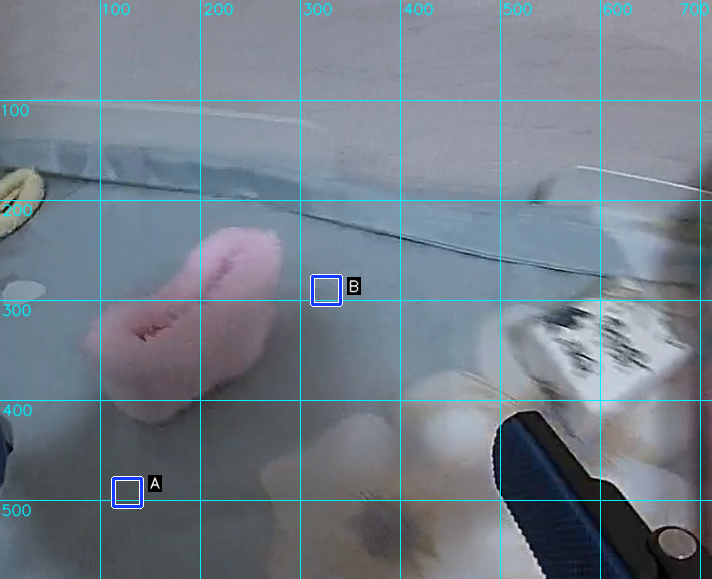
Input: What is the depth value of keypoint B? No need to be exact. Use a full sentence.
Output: Measured from the camera, keypoint B is 254 mm away.
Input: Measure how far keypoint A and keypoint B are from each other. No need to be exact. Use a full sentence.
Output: The segment joining keypoint A and keypoint B has a length of 119 mm.
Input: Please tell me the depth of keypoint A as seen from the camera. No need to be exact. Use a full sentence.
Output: The distance between the lens and keypoint A is 191 mm.
